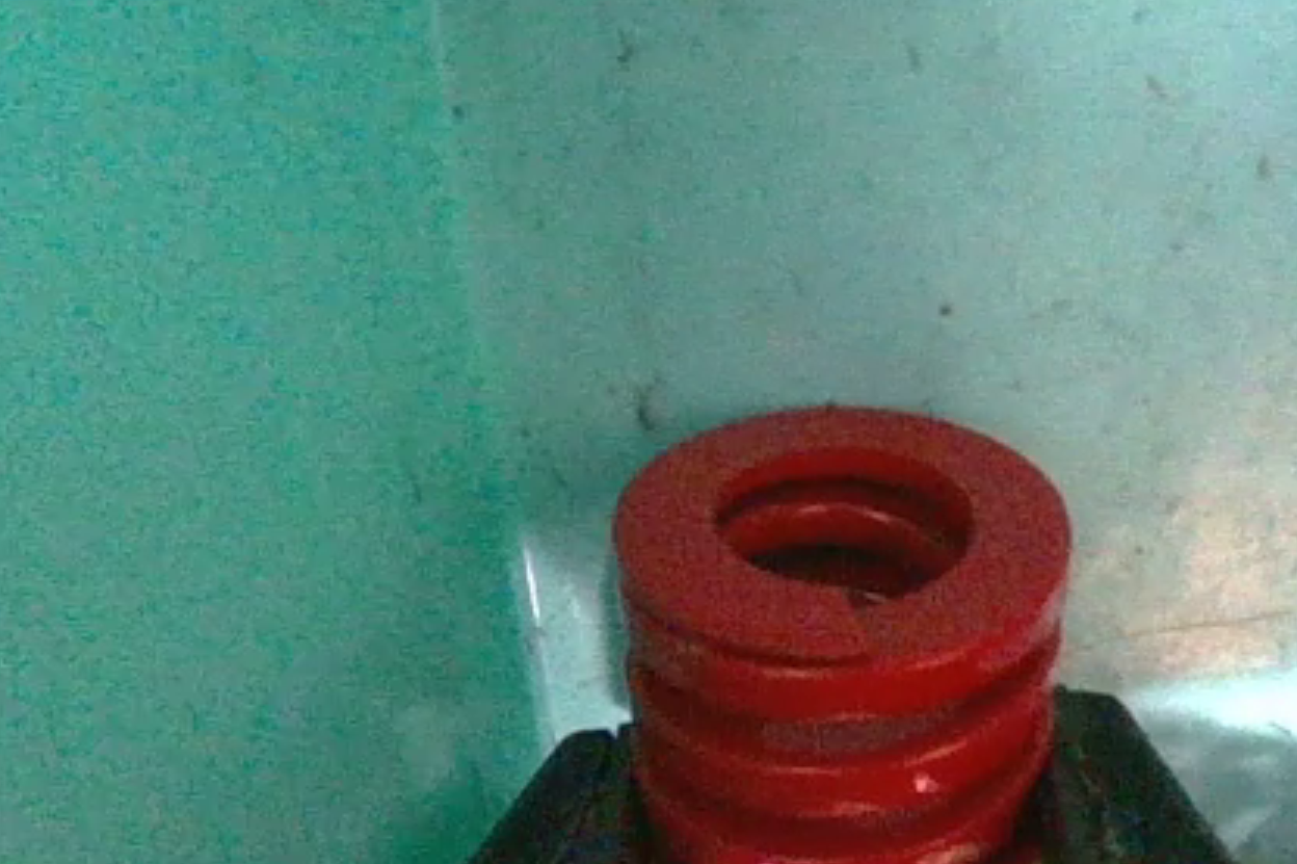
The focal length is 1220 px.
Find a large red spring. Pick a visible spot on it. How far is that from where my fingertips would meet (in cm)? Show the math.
Where the fingertips would meet: at (819, 768), depth ≈ 9.6 cm
Large red spring: at (896, 778), depth ≈ 7.3 cm
Ahead = object depth - fingertip depth = 7.3 - 9.6 = -2.3 cm
Right of the fingertips ≈ 0.4 cm
Down from the fingertips ≈ -0.7 cm
Distance = √(ahead² + right² + down²) = √((-2.3)² + 0.4² + (-0.7)²) = 2.4 cm
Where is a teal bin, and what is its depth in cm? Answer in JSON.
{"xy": [425, 60], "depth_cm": 7.7}
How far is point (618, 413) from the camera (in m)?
0.09
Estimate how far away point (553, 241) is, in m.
0.08
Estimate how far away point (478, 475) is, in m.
0.09
